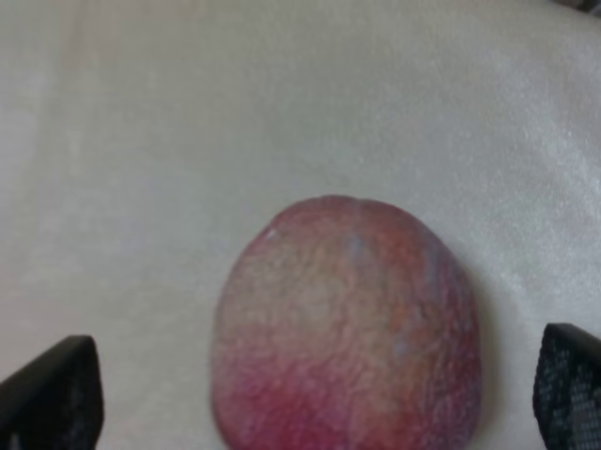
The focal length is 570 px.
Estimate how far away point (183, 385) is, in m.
0.174
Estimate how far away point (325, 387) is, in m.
0.111
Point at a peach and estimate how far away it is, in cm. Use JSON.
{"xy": [347, 341], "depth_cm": 11.1}
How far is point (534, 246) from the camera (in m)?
0.182
